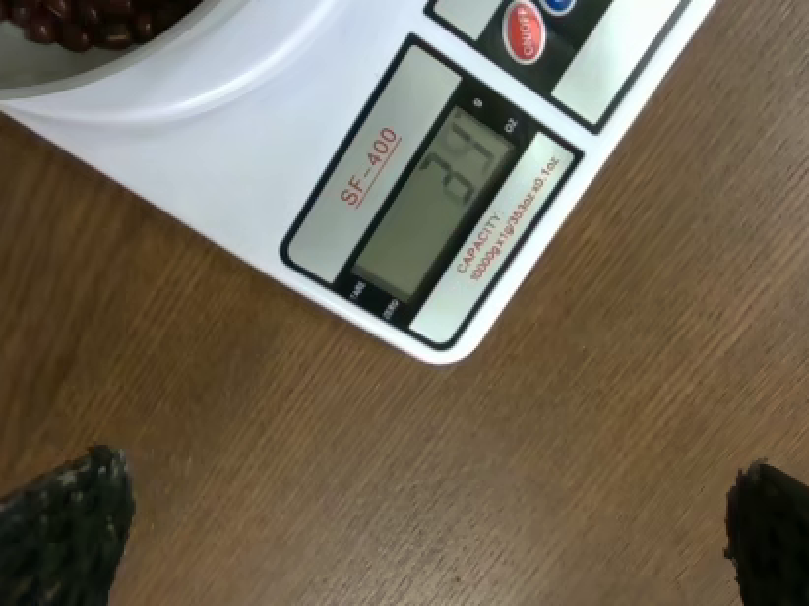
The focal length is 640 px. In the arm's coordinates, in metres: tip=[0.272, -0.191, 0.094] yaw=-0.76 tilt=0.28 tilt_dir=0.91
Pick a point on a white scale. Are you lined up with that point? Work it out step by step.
White scale: at (373, 126)
Going straight down, the gripper lands at: (448, 333)
Gap right in the picture ~ -0.020 m
Gap up in the picture ~ 0.056 m
Picture right, in the arm's axes = (cos(yaw), sin(yaw)) = (cos(-0.76), sin(-0.76)) = (0.725, -0.689)
Picture up, in the arm's axes = (-sin(yaw), cos(yaw)) = (0.689, 0.725)
Move = gap right * picture right + gap up * picture up = -0.020 * (0.725, -0.689) + 0.056 * (0.689, 0.725) = (0.024, 0.054) m
New position = tip + move = (0.272, -0.191) + (0.024, 0.054) = (0.296, -0.137) m
Length of the move = sqrt(0.024**2 + 0.054**2) = 0.059 m
Lined up (within 0.02 m)? 0.059 >= 0.02, so no
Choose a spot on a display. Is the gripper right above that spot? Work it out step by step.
Display: at (465, 158)
Going straight down, the gripper lands at: (448, 333)
Gap right in the picture ~ 0.003 m
Gap up in the picture ~ 0.049 m
Picture right, in the arm's axes = (cos(yaw), sin(yaw)) = (cos(-0.76), sin(-0.76)) = (0.725, -0.689)
Picture up, in the arm's axes = (-sin(yaw), cos(yaw)) = (0.689, 0.725)
Move = gap right * picture right + gap up * picture up = 0.003 * (0.725, -0.689) + 0.049 * (0.689, 0.725) = (0.036, 0.033) m
New position = tip + move = (0.272, -0.191) + (0.036, 0.033) = (0.308, -0.158) m
Length of the move = sqrt(0.036**2 + 0.033**2) = 0.049 m
Lined up (within 0.02 m)? 0.049 >= 0.02, so no
